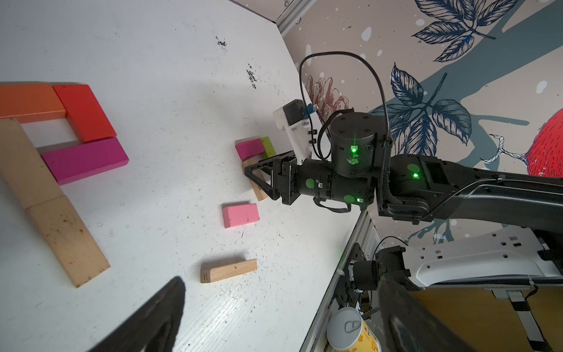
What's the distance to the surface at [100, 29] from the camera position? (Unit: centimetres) 26.6 cm.
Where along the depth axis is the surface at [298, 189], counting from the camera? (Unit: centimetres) 31.7 cm.
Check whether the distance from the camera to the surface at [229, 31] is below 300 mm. No.
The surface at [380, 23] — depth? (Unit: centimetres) 57.9 cm.
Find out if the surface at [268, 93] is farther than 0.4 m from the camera Yes.
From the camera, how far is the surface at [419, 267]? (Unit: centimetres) 39.4 cm.
